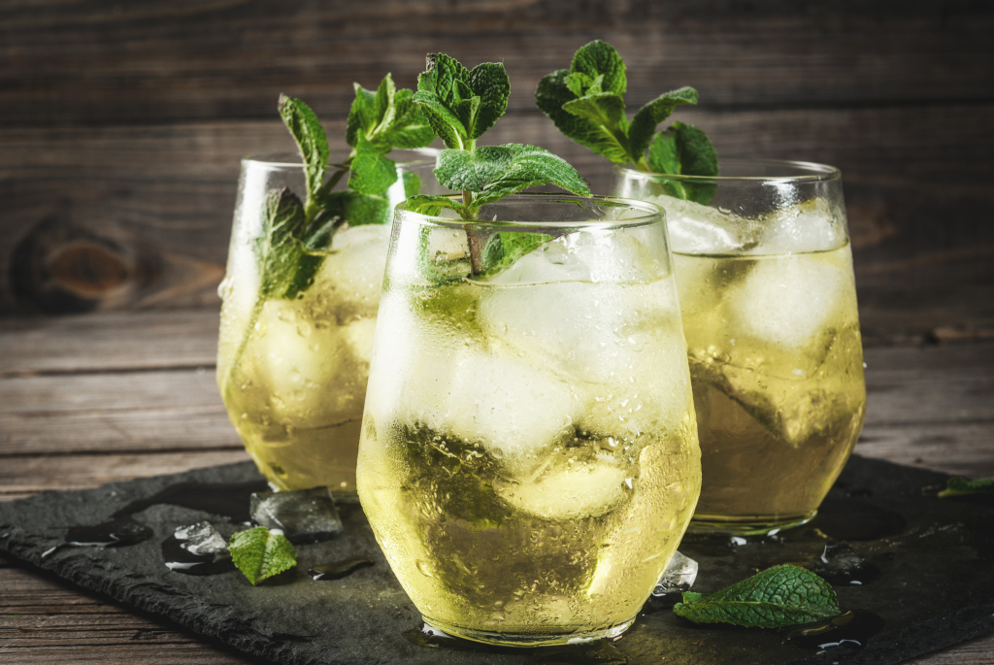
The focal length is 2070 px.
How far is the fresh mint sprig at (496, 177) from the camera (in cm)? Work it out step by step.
Edge pixels: (420, 74), (541, 243)
Real span: about 5.2 cm
Apparent span = sqrt((541 - 420)^2 + (243 - 74)^2) = 208 px
Depth = focal length * real span / apparent span = 2070 * 5.2 / 208 = 51.8 cm
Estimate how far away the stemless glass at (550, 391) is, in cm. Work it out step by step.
Edge pixels: (527, 195), (527, 645)
Real span: about 11.7 cm
Apparent span = 645 - 195 = 450 px
Depth = focal length * real span / apparent span = 2070 * 11.7 / 450 = 53.8 cm
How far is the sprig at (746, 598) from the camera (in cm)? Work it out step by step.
Edge pixels: (673, 609), (833, 589)
Real span: about 4.3 cm
Apparent span = sqrt((833 - 673)^2 + (609 - 589)^2) = 161 px
Depth = focal length * real span / apparent span = 2070 * 4.3 / 161 = 55.3 cm
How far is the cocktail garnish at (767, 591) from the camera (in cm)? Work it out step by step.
Edge pixels: (673, 611), (833, 589)
Real span: about 4.3 cm
Apparent span = sqrt((833 - 673)^2 + (611 - 589)^2) = 162 px
Depth = focal length * real span / apparent span = 2070 * 4.3 / 162 = 54.9 cm
